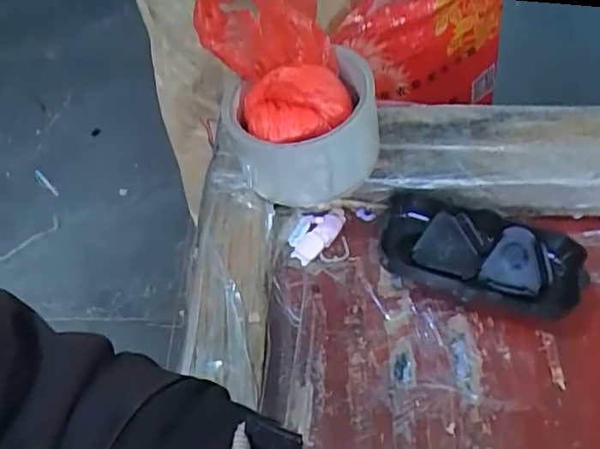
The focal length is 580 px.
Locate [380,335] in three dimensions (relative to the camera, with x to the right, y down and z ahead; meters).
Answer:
(0.044, 0.061, 0.316)

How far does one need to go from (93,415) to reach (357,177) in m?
0.196

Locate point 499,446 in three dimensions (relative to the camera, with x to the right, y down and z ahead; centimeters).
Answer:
(9.7, 10.8, 28.1)

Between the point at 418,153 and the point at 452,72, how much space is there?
0.372 meters

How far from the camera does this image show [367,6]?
0.613 meters

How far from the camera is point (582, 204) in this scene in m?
0.351

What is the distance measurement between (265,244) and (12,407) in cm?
16.5

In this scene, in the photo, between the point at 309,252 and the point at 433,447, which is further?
the point at 309,252

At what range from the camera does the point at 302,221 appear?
0.357 m

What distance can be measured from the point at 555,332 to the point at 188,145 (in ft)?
2.310

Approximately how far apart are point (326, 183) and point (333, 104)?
0.149 ft

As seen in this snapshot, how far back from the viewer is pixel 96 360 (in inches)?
9.09

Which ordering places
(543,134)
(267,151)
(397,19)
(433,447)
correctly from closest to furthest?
1. (433,447)
2. (267,151)
3. (543,134)
4. (397,19)

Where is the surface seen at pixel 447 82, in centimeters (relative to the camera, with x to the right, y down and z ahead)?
(17.4, -16.8, 68.4)

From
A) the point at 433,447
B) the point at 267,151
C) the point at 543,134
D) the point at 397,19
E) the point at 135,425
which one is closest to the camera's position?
the point at 135,425

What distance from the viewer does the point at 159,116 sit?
109.1 centimetres

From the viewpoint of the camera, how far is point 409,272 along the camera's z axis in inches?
12.44

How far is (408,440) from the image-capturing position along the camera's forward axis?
0.282 metres

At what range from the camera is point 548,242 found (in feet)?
1.060

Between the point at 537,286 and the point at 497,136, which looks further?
the point at 497,136

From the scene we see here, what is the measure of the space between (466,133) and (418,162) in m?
0.038

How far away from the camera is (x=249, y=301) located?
310 millimetres

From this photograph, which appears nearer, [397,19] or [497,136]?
[497,136]
